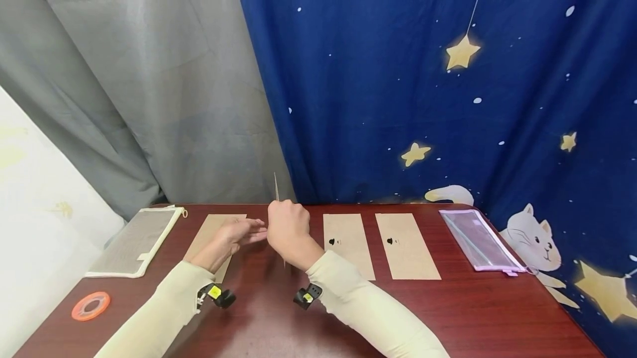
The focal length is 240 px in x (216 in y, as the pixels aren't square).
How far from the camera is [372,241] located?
60.3cm

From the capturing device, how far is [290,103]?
492mm

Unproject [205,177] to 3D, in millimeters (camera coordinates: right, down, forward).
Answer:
(-323, -2, 638)

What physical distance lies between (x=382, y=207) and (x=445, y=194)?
0.196 metres

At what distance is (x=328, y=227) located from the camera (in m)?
0.637

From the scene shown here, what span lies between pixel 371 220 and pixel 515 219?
353 mm

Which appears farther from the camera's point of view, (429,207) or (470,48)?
(429,207)

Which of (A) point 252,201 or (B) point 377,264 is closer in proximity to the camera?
(B) point 377,264

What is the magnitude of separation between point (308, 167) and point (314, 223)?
176mm

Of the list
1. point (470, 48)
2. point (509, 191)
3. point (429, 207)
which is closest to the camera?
point (470, 48)

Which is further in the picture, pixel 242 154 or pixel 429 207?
pixel 429 207

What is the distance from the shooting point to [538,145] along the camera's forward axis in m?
0.515

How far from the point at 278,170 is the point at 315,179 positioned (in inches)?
4.04

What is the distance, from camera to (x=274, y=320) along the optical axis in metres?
0.444

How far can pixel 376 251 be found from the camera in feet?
1.893

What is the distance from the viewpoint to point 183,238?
1.945 feet

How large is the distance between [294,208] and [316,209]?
12.09 inches

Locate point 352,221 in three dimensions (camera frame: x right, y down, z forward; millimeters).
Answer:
(78, 135, 657)

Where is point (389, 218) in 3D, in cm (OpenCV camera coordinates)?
(18.6, 12.7, 67.3)

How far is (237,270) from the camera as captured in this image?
0.517 metres

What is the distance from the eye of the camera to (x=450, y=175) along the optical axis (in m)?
0.660

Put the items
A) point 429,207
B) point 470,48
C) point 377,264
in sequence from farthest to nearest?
point 429,207 > point 377,264 > point 470,48

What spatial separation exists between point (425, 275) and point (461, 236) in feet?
0.597
